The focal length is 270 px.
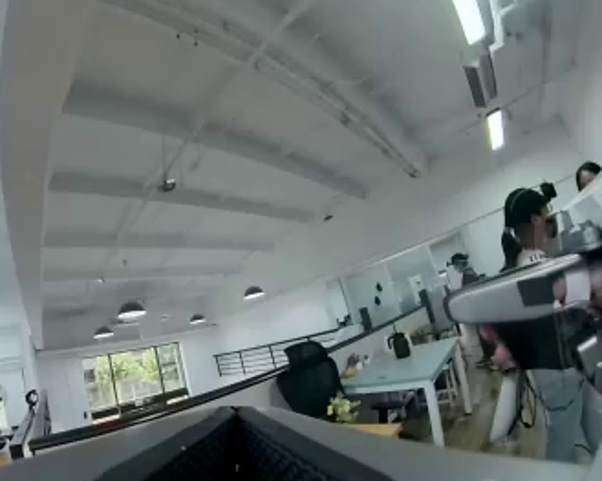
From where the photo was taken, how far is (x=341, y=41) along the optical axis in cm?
250.1

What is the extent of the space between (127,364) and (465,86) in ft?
27.97

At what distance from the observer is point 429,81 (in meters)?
3.40

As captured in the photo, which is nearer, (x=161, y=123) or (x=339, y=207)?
(x=161, y=123)

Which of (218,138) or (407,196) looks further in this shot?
(407,196)

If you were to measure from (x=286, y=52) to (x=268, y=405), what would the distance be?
9.419 ft

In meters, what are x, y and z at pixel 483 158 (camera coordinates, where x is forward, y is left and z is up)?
(5.249, -3.690, 1.690)

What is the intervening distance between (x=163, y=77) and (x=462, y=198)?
227.85 inches

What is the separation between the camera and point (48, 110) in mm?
698

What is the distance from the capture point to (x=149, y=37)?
1872mm

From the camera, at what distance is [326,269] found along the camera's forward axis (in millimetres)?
6793

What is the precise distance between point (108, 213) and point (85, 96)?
2420 mm

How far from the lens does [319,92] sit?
2.73 m

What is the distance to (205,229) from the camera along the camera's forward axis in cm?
584.8

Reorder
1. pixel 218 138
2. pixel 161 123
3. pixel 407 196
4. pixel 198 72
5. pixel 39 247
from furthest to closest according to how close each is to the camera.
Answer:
1. pixel 407 196
2. pixel 218 138
3. pixel 161 123
4. pixel 198 72
5. pixel 39 247

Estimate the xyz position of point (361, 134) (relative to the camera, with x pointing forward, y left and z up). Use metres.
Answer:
(3.830, -0.859, 1.469)

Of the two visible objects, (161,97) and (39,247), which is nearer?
(39,247)

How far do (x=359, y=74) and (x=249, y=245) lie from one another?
192.38 inches

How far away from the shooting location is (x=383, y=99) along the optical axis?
139.43 inches

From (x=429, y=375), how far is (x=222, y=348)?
612.5cm

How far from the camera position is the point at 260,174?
4726 millimetres

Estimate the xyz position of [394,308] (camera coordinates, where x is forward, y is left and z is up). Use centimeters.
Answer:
(652.4, -227.7, -157.3)

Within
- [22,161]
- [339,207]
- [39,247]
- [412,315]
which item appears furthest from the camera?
[339,207]
